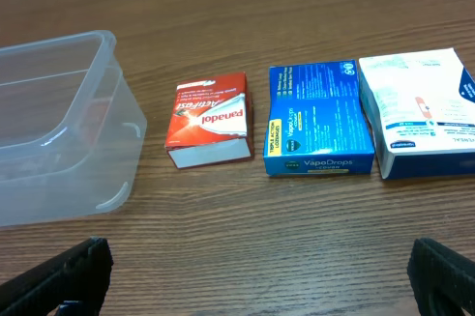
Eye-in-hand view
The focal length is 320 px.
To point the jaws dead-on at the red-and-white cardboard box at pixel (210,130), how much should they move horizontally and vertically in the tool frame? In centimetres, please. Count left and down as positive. (3.9, 3.2)
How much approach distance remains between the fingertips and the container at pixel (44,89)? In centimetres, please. 22.5
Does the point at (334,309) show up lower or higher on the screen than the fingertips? lower
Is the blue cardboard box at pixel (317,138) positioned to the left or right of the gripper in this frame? right
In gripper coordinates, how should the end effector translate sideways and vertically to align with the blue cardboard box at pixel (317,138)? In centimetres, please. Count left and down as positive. (-4.7, 2.7)
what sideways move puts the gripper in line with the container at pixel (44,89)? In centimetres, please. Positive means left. 20.9
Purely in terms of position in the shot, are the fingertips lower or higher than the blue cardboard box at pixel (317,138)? lower
